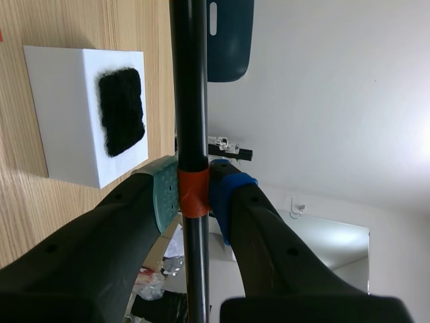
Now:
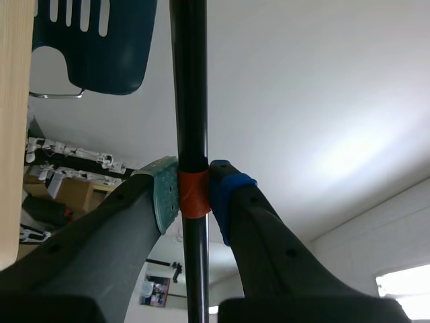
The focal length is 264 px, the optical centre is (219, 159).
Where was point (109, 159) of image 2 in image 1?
[225, 142]
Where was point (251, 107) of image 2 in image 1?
[358, 74]
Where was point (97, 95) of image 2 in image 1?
[211, 87]
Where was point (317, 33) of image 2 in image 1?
out of view
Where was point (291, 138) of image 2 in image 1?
[412, 102]
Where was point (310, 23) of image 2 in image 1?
out of view
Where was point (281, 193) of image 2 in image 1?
[405, 166]
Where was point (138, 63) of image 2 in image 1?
[243, 51]
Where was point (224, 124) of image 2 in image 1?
[330, 96]
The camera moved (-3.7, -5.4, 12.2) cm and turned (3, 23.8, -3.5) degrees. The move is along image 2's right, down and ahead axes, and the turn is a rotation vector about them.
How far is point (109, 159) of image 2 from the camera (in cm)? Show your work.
Same point in image 1: (225, 142)
Lens distortion: small
Corrected for the turn = (225, 142) rotated by (-3, -23.8, 3.5) degrees = (111, 152)
Shift in y = 152 − 159 = -7 px, too small to triangulate
Estimated depth ≈ 167.9 cm
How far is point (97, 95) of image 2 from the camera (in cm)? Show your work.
Same point in image 1: (211, 87)
Lens distortion: small
Corrected for the turn = (211, 87) rotated by (-3, -23.8, 3.5) degrees = (99, 91)
Shift in y = 91 − 95 = -4 px, too small to triangulate
Estimated depth ≈ 144.6 cm
